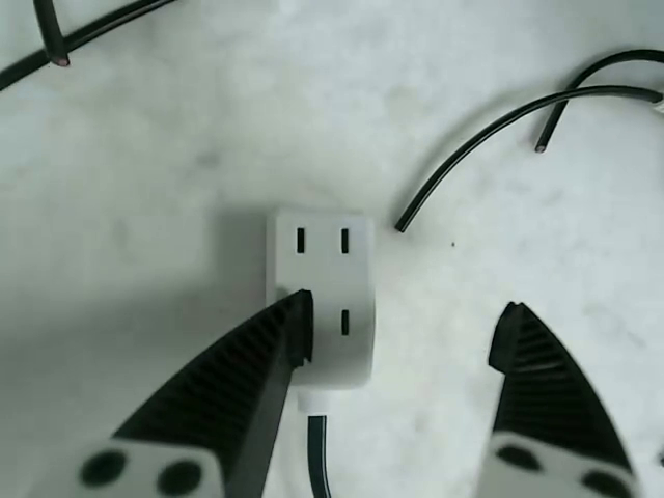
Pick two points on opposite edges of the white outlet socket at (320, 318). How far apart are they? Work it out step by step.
Real size ≈ 5.1 cm
Opposite edges: (320, 212), (320, 388)
Size in the image = 388 - 212 = 176 px
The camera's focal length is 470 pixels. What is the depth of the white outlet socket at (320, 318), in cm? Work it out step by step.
Depth = focal length · real size / size in the image = 470 · 5.1 / 176 = 13.6 cm
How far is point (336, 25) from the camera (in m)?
0.164
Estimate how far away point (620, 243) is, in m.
0.189
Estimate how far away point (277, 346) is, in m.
0.107
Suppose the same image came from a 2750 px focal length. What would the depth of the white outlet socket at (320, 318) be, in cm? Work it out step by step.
Depth = focal length · real size / size in the image = 2750 · 5.1 / 176 = 79.7 cm
